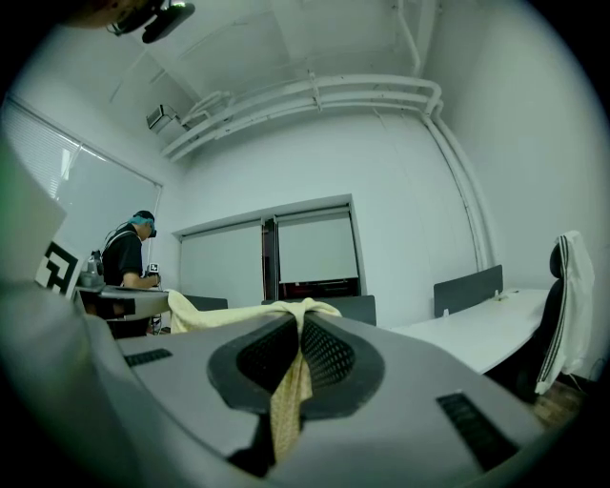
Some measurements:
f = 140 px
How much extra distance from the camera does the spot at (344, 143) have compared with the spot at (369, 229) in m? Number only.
0.188

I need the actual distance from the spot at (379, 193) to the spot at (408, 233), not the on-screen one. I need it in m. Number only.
0.389

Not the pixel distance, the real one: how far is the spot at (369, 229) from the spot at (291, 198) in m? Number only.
0.679

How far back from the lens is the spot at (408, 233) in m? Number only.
0.947

